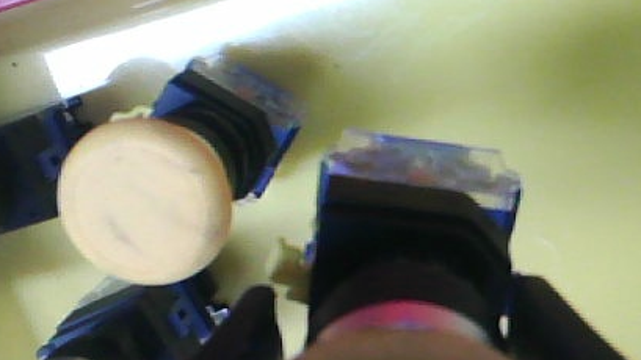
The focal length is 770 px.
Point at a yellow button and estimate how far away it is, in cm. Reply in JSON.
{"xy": [144, 185], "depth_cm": 16.3}
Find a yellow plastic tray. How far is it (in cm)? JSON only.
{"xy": [635, 0], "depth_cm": 21.8}
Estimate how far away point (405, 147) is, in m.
0.14
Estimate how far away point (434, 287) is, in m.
0.10
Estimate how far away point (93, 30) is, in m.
0.23
